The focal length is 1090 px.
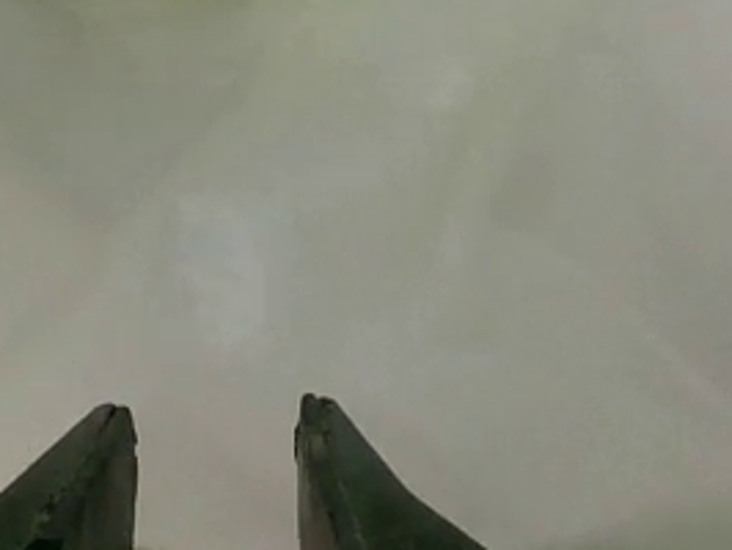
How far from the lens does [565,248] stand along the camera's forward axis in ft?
0.71

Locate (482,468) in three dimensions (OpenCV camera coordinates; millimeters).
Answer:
(24, 40, 230)

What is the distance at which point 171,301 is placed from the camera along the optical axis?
223mm

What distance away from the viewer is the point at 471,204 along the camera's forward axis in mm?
216

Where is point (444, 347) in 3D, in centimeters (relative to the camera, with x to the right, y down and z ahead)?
(1.5, 1.5, 22.3)

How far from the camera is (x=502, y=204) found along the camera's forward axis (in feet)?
0.71

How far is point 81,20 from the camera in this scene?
21.0 cm

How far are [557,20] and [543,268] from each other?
0.05 metres

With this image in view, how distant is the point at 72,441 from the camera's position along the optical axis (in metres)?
0.12

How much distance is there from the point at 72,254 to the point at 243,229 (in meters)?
0.04

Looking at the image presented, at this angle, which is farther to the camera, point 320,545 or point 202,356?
point 202,356

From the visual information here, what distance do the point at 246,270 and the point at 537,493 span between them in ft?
0.25

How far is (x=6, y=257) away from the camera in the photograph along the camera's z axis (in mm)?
222

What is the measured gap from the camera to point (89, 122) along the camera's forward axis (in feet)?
0.70

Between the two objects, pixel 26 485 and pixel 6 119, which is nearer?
pixel 26 485

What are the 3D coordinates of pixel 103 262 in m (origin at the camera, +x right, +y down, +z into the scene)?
(-0.055, -0.003, 0.222)

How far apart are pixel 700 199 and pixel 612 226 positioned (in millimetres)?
17

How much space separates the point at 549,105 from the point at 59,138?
9.7cm

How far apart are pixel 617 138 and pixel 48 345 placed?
0.12m

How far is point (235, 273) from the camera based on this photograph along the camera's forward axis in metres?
0.22
